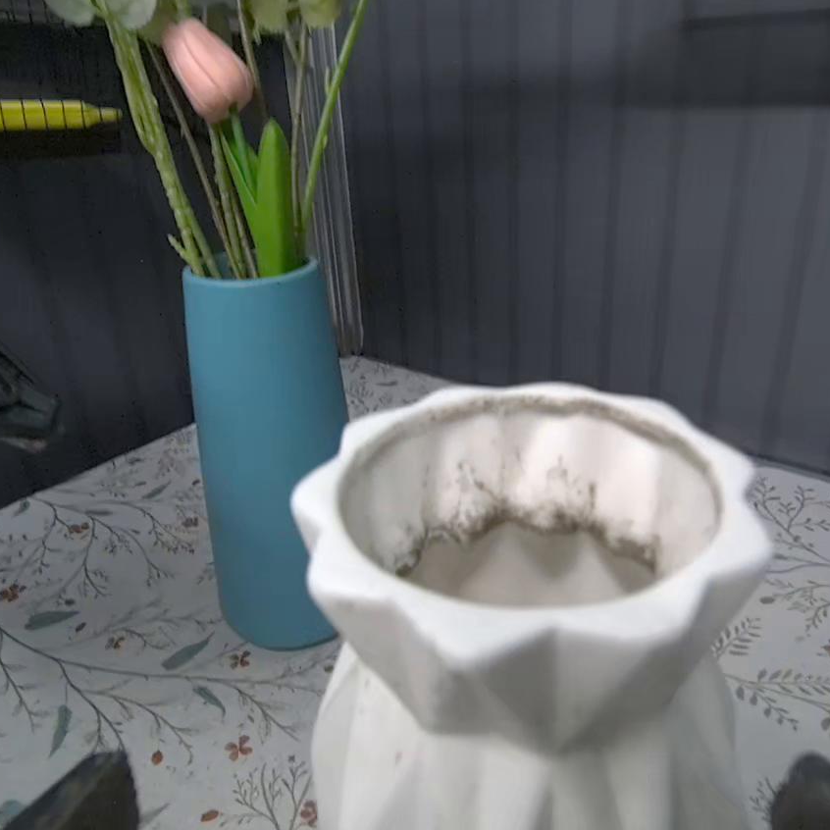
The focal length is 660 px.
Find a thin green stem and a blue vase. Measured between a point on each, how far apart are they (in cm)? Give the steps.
Thin green stem: at (303, 219), depth ≈ 36.1 cm
Blue vase: at (264, 358), depth ≈ 33.5 cm
Gap in the image plane ≈ 7.5 cm
Depth gap = 36.1 − 33.5 = 2.6 cm
Straight-line distance = √(gap in the image plane² + depth gap²) = √(7.5² + 2.6²) = 7.9 cm
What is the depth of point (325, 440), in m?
0.367
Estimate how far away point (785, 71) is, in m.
0.513
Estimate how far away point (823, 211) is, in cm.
53.0
